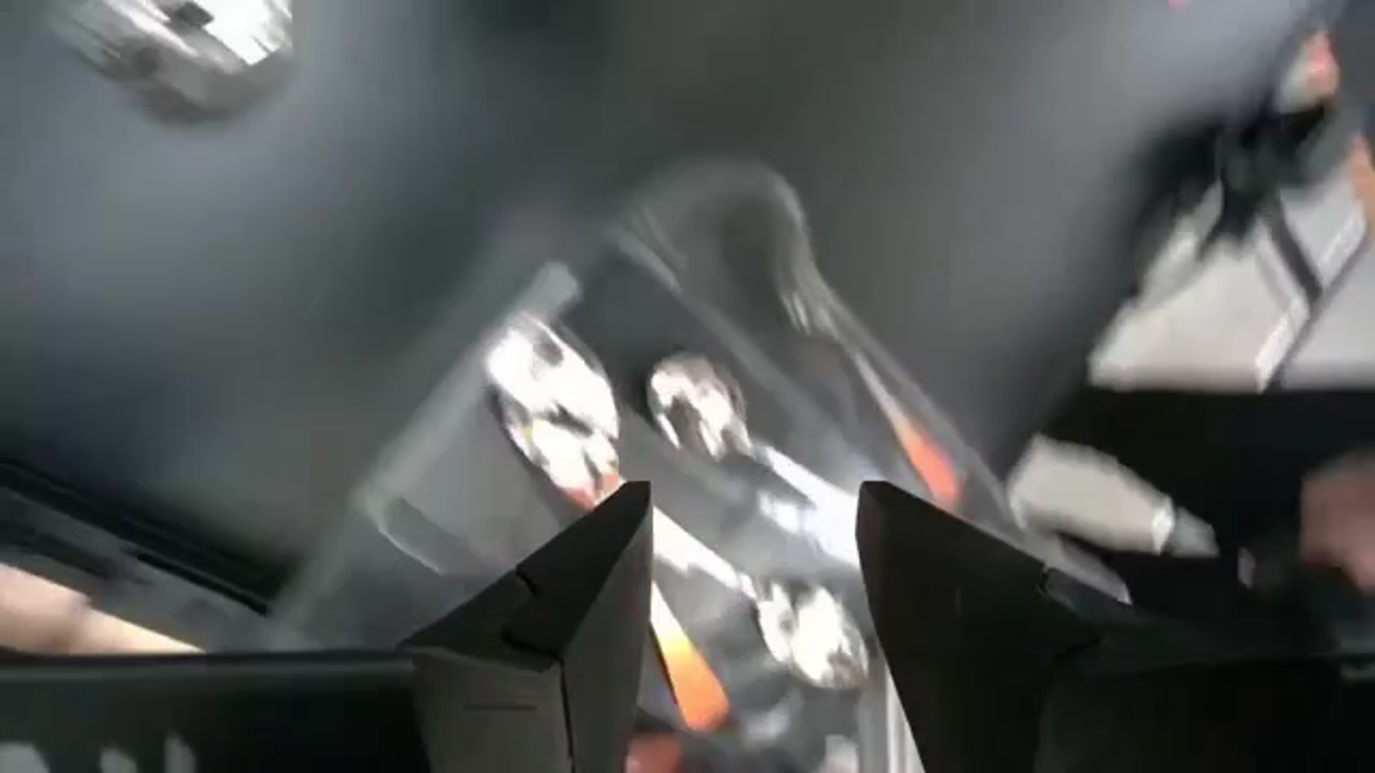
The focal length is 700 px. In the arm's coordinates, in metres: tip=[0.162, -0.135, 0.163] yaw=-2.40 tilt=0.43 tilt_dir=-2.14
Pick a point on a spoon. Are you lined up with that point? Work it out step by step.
Spoon: pixel (555, 400)
Spot straight below the gripper: (538, 345)
Offset right in the image ≈ 0.006 m
Offset up in the image ≈ -0.022 m
Image right, in the arm's axes = (cos(yaw), sin(yaw)) = (cos(-2.40), sin(-2.40)) = (-0.737, -0.675)
Image up, in the arm's axes = (-sin(yaw), cos(yaw)) = (0.675, -0.737)
Move = offset right × image right + offset up × image up = 0.006 × (-0.737, -0.675) + (-0.022) × (0.675, -0.737) = (-0.019, 0.012) m
Goal = tip + move = (0.162, -0.135) + (-0.019, 0.012) = (0.143, -0.123) m
Distance to move = √((-0.019)² + 0.012²) = 0.022 m
Lined up (within 0.02 m)? 0.022 ≥ 0.02, so no
